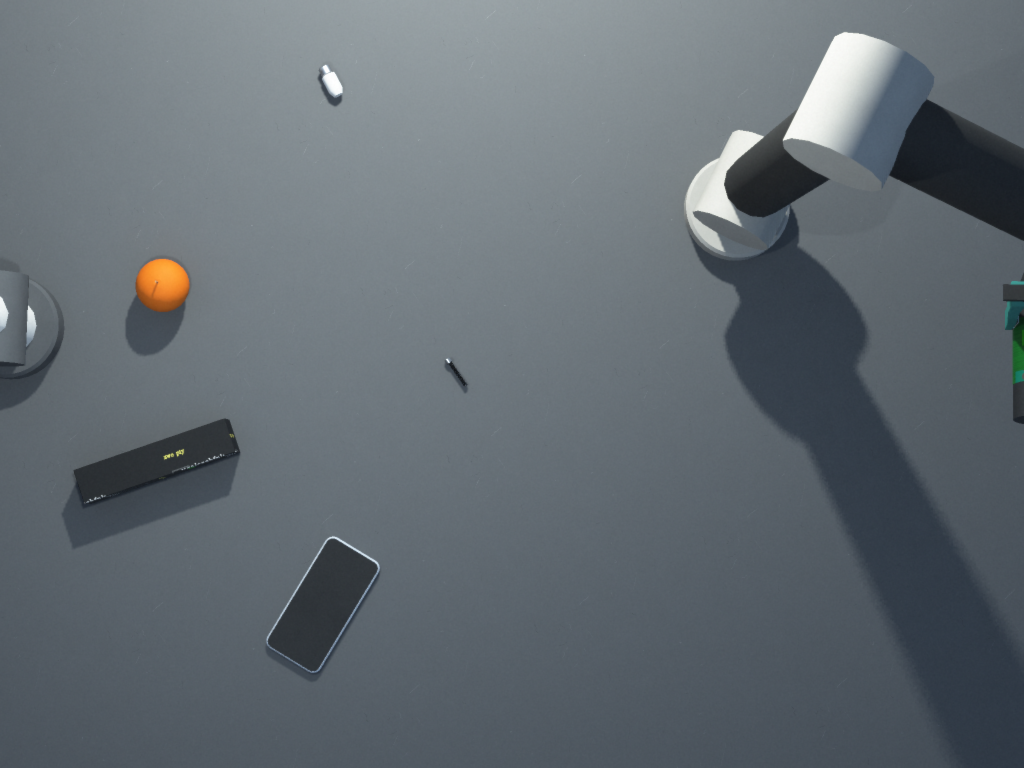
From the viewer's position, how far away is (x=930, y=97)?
2176mm

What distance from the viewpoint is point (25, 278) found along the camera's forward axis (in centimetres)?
203.4

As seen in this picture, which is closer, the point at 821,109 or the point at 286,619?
the point at 821,109

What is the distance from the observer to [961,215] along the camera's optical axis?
2166 millimetres

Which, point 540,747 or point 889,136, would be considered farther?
point 540,747

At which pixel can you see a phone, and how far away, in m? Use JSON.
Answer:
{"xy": [323, 604], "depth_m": 2.125}

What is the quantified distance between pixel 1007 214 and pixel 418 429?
84.0 centimetres

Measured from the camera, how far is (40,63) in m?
2.18

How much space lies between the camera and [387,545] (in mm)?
2138

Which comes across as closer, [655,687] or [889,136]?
[889,136]

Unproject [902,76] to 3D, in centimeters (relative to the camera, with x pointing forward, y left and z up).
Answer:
(150.1, -34.5, 27.2)

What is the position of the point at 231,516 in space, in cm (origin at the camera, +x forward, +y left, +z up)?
(214.0, 35.4, -16.7)

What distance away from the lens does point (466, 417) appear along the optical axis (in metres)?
2.15

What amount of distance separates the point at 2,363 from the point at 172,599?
362mm

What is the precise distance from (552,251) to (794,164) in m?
0.54

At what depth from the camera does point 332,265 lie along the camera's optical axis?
216.1 cm

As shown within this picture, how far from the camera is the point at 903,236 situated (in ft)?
7.10

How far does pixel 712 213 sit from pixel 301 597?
0.70 meters
